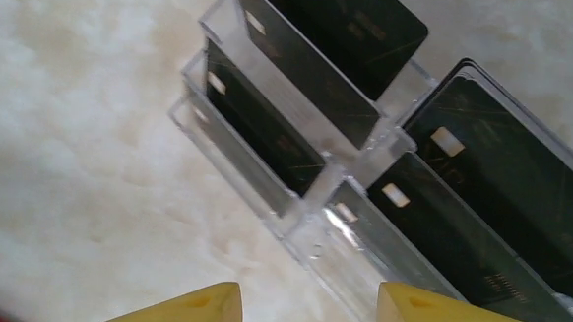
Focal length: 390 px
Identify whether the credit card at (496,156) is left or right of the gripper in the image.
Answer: Right
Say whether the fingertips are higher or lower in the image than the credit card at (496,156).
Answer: Lower
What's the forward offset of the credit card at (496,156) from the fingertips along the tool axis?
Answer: 0.048 m
